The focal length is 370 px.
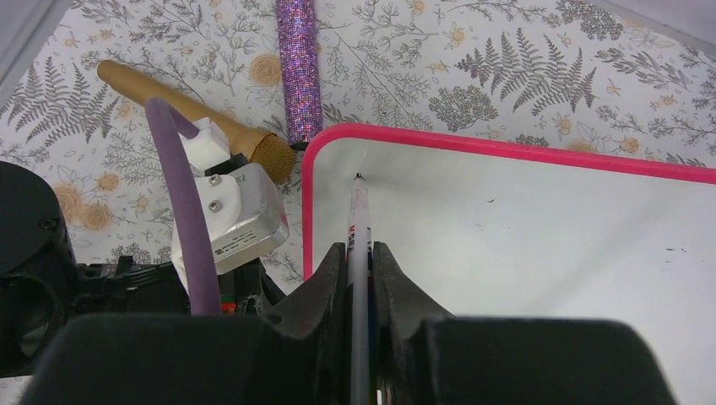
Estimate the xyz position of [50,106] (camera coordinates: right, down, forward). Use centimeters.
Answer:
(-34.7, -11.1, 40.2)

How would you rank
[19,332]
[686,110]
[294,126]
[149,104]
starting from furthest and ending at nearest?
1. [686,110]
2. [294,126]
3. [19,332]
4. [149,104]

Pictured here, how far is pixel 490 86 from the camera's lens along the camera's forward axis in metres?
0.404

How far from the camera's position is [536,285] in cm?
22.7

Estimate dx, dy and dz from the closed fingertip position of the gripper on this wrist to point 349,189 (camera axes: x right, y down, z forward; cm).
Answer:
(-0.5, -2.8, 4.7)

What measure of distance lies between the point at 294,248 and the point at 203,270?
0.292 metres

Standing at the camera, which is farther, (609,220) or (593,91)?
(593,91)

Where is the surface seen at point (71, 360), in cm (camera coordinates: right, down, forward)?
(-2.6, 1.4, 3.2)

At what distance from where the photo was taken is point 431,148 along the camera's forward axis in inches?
7.15

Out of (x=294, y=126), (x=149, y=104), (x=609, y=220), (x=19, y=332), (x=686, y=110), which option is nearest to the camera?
(x=149, y=104)

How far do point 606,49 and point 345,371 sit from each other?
483mm

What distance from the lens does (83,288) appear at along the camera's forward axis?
17.8 centimetres

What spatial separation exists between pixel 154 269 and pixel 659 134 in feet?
1.628

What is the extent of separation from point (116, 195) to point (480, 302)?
37.9 cm

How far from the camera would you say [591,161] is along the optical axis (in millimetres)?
170

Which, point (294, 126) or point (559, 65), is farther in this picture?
point (559, 65)

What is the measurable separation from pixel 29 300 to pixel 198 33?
36.4cm

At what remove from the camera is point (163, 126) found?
0.107 metres

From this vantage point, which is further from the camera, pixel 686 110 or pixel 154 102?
pixel 686 110

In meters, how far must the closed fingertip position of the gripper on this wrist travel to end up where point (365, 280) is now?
0.038

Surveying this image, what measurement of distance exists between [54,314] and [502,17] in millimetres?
474

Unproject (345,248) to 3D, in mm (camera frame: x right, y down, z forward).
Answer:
(-6, 16, 140)

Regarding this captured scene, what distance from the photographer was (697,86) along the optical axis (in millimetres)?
404

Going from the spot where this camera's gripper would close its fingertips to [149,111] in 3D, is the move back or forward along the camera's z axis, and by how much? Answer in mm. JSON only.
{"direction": "back", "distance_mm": 36}

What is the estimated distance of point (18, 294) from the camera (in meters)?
0.134

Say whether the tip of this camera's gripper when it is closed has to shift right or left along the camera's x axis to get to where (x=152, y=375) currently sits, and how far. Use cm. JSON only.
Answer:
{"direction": "left", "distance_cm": 1.7}

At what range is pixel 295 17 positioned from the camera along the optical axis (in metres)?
0.377
